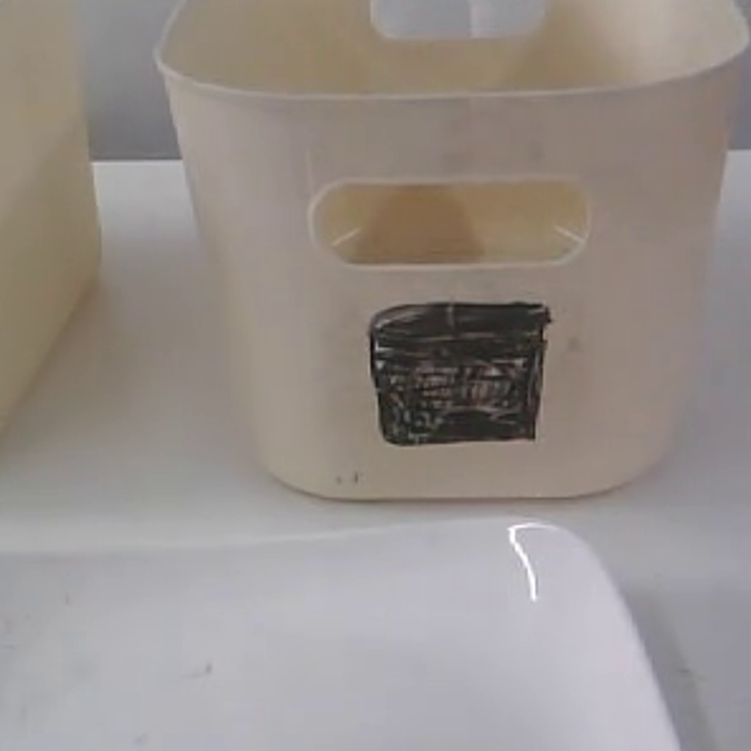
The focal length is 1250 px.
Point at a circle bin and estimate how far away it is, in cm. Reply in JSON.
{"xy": [457, 222], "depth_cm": 61.6}
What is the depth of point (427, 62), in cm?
56.4
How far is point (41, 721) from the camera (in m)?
0.366
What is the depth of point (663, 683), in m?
0.370
